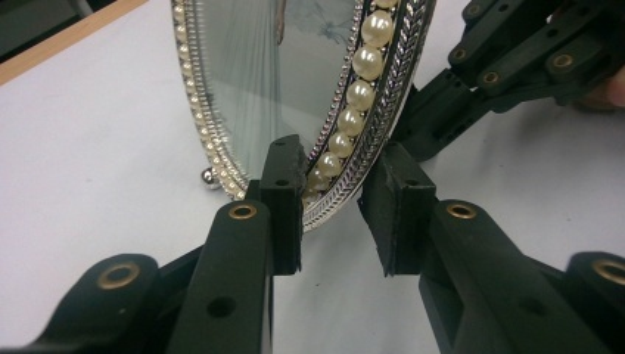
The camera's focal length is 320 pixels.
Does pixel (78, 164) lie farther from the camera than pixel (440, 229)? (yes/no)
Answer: yes
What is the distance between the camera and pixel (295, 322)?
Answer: 130 mm
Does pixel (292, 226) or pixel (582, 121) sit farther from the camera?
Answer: pixel (582, 121)
